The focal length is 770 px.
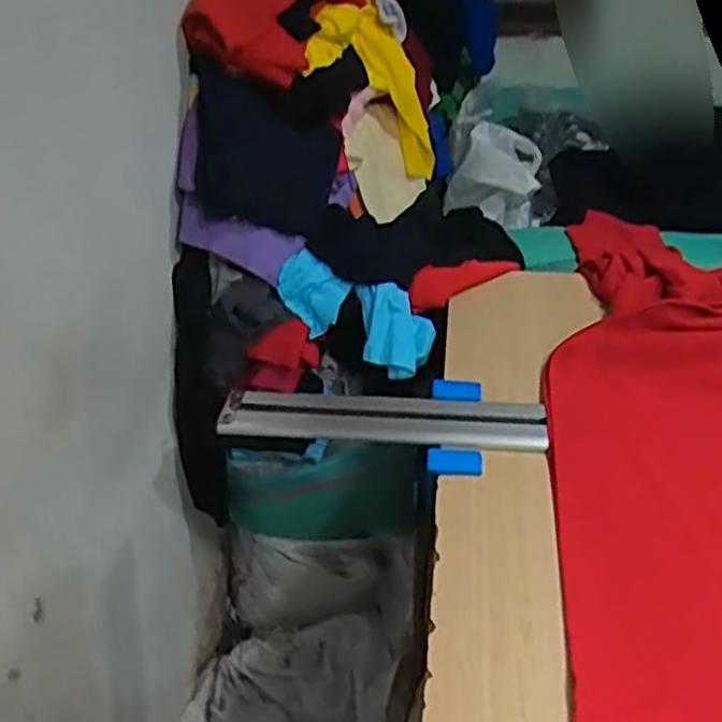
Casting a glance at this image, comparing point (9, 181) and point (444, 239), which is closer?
point (9, 181)

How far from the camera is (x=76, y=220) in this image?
38.78 inches

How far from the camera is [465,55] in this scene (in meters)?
2.173

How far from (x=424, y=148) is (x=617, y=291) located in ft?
1.867

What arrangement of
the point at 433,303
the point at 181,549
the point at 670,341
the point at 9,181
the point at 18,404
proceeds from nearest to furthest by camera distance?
the point at 9,181 < the point at 18,404 < the point at 670,341 < the point at 433,303 < the point at 181,549

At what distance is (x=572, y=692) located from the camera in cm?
69.7

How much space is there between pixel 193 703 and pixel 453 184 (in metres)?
1.239

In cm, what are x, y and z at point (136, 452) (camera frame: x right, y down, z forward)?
(-34.9, 14.3, 121.0)

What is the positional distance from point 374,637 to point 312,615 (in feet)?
0.444

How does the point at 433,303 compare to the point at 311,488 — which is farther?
the point at 311,488

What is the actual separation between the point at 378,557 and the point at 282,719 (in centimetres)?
35.1

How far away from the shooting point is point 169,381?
4.402 feet

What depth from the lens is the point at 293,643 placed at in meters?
1.529

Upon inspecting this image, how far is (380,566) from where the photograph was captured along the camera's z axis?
4.845 feet

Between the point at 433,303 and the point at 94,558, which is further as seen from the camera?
the point at 433,303

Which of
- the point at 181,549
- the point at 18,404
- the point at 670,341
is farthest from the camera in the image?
the point at 181,549

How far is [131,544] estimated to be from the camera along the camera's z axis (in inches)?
48.92

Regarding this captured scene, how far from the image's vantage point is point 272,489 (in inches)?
58.33

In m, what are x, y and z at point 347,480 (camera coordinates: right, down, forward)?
(-0.025, 0.224, 1.447)

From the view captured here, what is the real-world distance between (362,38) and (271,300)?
0.516m

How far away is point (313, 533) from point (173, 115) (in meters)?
0.799

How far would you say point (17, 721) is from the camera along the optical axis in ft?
2.926

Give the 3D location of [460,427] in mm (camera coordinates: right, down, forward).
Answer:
(130, 86, 1010)
